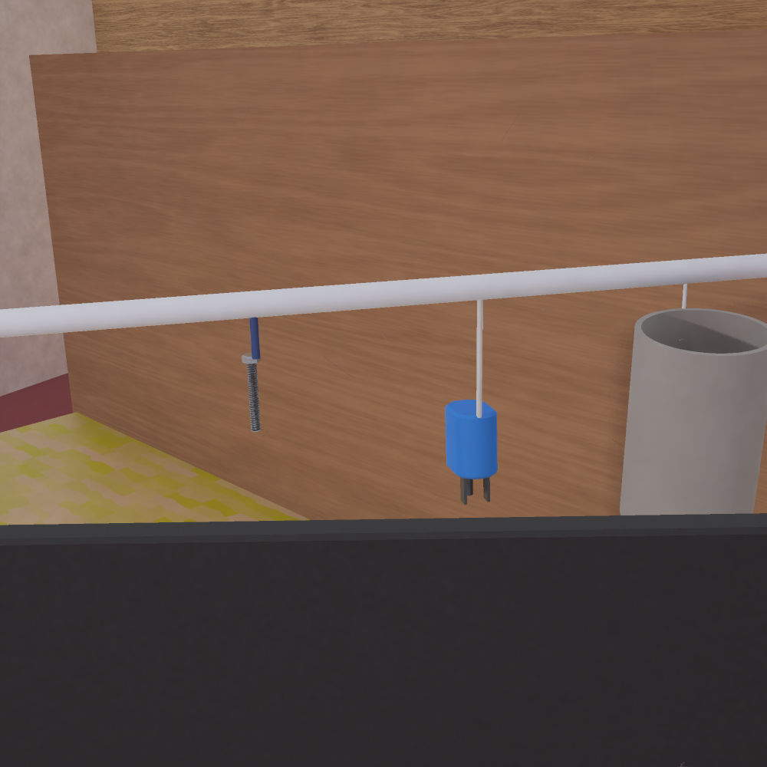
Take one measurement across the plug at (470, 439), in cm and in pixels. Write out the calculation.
Actual size ≈ 5.2 cm
Edge pixels: (470, 399), (472, 494)
Apparent size = √((472 - 470)² + (494 - 399)²) = 95 px
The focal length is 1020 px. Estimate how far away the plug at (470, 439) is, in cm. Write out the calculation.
Distance from the camera = focal length · actual size / apparent size = 1020 · 5.2 / 95 = 55.8 cm
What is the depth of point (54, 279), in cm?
401.7
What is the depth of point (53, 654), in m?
0.202
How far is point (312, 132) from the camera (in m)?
1.017
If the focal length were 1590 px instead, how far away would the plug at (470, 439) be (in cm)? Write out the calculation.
Distance from the camera = focal length · actual size / apparent size = 1590 · 5.2 / 95 = 87.0 cm
